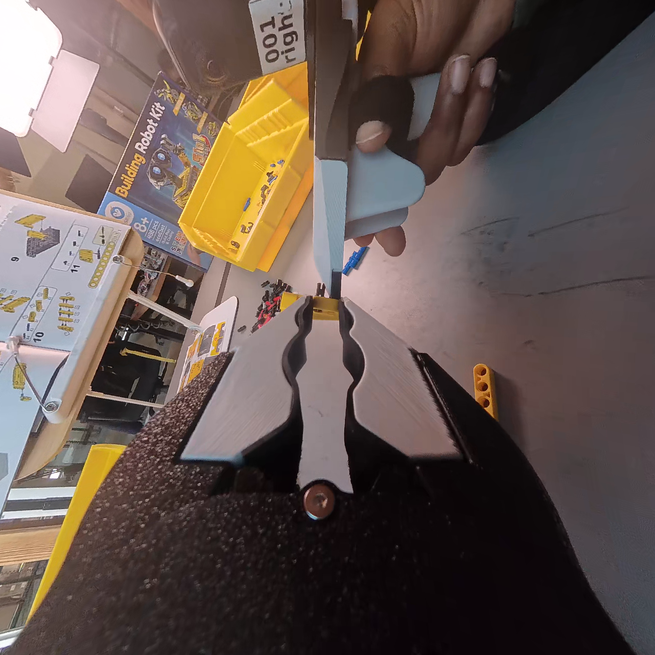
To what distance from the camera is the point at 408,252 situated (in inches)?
8.59

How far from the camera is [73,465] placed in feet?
11.34

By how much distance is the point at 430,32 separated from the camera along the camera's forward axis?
0.433ft

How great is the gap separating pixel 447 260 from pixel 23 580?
6.43 m

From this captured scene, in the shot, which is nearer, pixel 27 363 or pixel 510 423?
pixel 510 423

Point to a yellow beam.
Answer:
[324, 310]

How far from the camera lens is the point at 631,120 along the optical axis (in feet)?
0.45

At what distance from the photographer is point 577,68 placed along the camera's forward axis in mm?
160

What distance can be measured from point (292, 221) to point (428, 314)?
0.901 feet

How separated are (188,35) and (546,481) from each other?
11.09 inches

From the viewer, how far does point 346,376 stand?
0.22 metres

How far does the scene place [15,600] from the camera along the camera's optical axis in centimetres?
337.8

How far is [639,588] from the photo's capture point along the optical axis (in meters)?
0.09

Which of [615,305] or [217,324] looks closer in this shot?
[615,305]

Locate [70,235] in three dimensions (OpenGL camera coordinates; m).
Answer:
(-0.341, 0.122, -0.365)

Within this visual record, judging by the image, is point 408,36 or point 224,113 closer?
point 408,36

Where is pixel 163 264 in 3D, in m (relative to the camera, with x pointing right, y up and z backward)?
(-0.995, 0.379, -1.665)

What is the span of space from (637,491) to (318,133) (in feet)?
0.62
